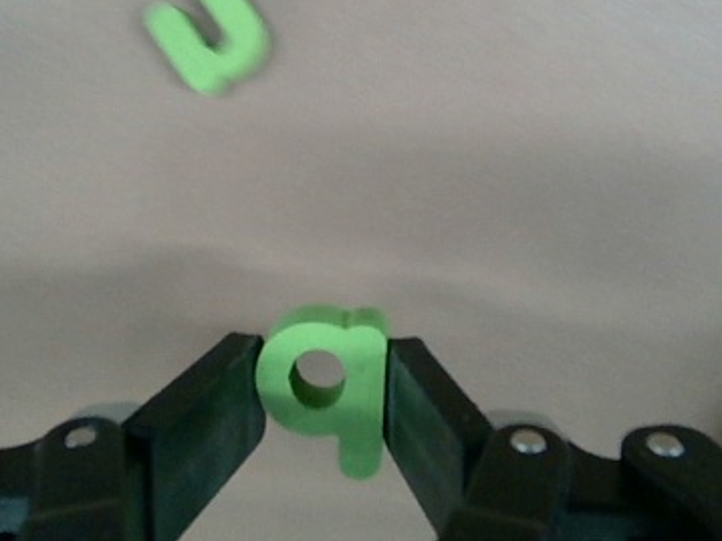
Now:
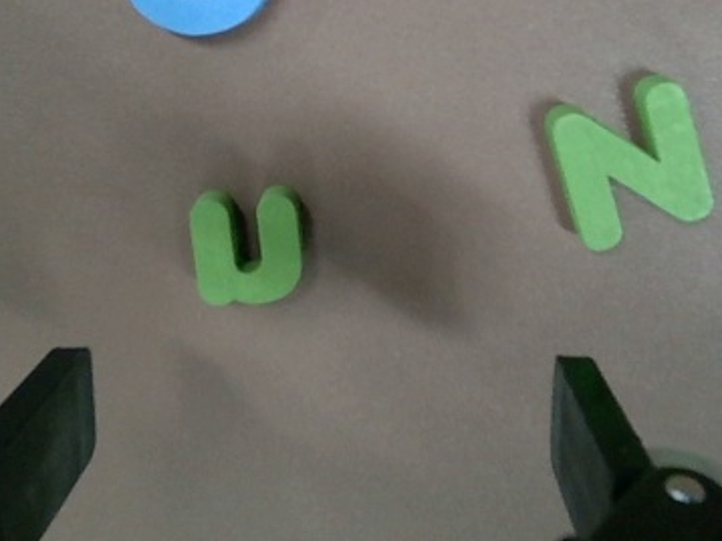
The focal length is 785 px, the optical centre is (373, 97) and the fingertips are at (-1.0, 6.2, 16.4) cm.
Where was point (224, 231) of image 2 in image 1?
[183, 26]
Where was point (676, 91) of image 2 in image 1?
out of view
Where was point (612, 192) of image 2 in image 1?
out of view
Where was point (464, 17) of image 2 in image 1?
out of view
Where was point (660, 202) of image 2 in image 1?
out of view
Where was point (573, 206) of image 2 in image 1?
out of view
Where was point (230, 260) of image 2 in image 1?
[202, 47]
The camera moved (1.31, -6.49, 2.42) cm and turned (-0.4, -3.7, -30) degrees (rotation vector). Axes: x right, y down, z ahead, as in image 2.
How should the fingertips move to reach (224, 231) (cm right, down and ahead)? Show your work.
Same point in image 1: (183, 26)
Lens distortion: small
With the camera's turn undone = (183, 26) rotated by (0.4, 3.7, 30) degrees = (295, -50)
Parallax in y = -50 - 231 = -281 px
Pixels from centre = -50 - 97 = -147 px
Depth = (focal length × move down - pixels from centre × move ahead) / parallax = (785 × (-6.49) - (-147) × 2.42) / (-281) = (-5094.65 - (-355.74)) / (-281) = -4738.91 / (-281) = 16.9 cm
Right of the camera = (x - centre x) × depth / focal length = (224 - 373) × 16.9 / 785 = -3.2 cm
Down from the camera = (y - centre y) × depth / focal length = (231 - 97) × 16.9 / 785 = 2.9 cm
From the fingertips = (right, down, depth) - fingertips = (-3.2, 2.9, 16.9) - (-1.0, 6.2, 16.4) = (-2.2, -3.3, 0.5) cm
Between the fingers? no
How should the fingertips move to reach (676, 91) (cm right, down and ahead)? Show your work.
Same point in image 1: out of view, so can't triangulate
Estimated depth ≈ 16.3 cm
Right of the camera = (x - centre x) × depth / focal length = (676 - 373) × 16.3 / 785 = 6.3 cm
Down from the camera = (y - centre y) × depth / focal length = (91 - 97) × 16.3 / 785 = -0.1 cm
From the fingertips = (right, down, depth) - fingertips = (6.3, -0.1, 16.3) - (-1.0, 6.2, 16.4) = (7.3, -6.3, -0.1) cm
Between the fingers? no
